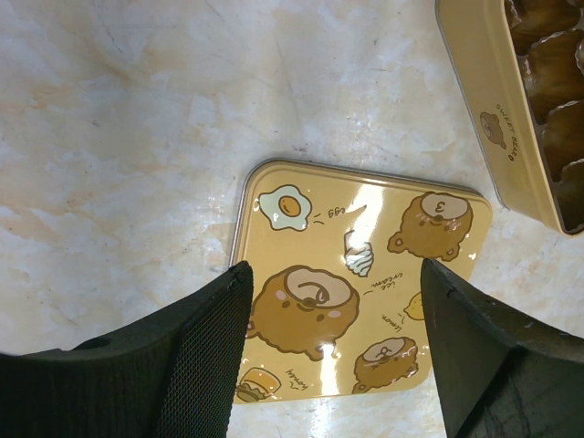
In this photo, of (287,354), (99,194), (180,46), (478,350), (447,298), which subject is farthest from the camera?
(287,354)

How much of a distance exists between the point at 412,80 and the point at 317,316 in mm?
172

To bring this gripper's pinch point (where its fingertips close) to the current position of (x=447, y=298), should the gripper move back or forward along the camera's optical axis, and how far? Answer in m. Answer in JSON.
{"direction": "back", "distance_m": 0.037}

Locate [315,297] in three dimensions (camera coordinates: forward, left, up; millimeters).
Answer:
(274, -17, -55)

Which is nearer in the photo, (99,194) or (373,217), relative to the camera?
(99,194)

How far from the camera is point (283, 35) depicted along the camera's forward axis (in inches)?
8.61

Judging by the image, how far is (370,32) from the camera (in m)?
0.23

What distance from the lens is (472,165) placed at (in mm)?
277

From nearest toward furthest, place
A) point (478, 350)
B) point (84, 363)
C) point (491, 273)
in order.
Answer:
1. point (84, 363)
2. point (478, 350)
3. point (491, 273)

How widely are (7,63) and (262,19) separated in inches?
4.84

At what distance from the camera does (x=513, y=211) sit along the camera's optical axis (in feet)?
0.99

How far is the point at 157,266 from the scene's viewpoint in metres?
0.26

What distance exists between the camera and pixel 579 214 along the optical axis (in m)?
0.25

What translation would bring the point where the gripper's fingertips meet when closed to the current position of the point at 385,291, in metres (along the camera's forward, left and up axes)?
(0.138, -0.052, -0.034)

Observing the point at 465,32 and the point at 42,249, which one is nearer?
the point at 465,32

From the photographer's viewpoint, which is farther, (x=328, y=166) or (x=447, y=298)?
(x=328, y=166)

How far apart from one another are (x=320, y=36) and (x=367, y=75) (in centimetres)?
3.6

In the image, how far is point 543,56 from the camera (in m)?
0.20

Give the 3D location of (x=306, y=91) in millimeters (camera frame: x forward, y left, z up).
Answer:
(233, -9, 75)

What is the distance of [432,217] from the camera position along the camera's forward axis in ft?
0.88

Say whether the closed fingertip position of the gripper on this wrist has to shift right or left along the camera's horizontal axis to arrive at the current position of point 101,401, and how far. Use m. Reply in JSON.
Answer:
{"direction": "left", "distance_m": 0.042}

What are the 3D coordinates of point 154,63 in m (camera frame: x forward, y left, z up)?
(0.212, 0.070, 0.080)

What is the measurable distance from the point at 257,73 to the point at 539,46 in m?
0.15

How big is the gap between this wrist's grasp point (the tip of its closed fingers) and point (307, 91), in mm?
127

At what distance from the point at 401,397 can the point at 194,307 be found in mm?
319

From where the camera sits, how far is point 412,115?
252 mm

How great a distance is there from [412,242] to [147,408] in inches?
9.28
